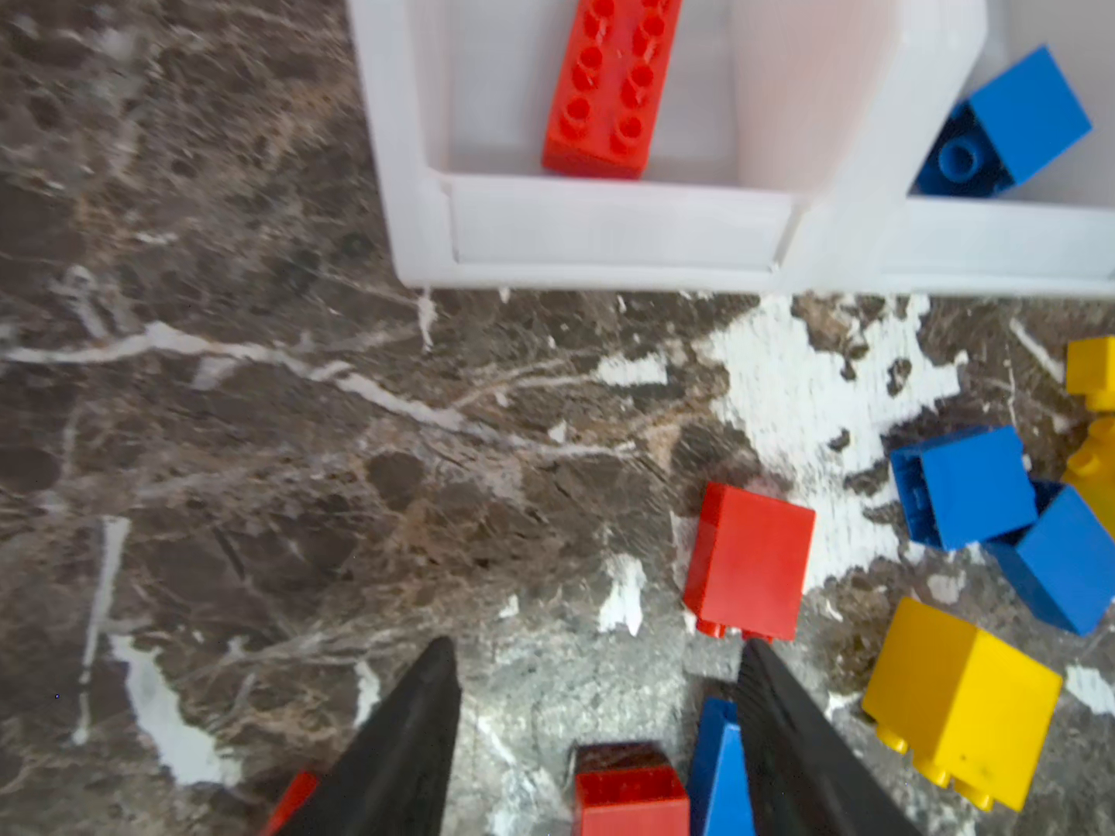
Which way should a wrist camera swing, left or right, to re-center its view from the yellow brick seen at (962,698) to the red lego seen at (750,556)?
Left.
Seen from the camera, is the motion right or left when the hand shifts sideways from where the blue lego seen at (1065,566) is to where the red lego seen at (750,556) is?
Left.
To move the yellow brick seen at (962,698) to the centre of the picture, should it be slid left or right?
Left.
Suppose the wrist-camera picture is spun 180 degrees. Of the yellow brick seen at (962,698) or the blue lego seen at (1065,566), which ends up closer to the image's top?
The yellow brick.
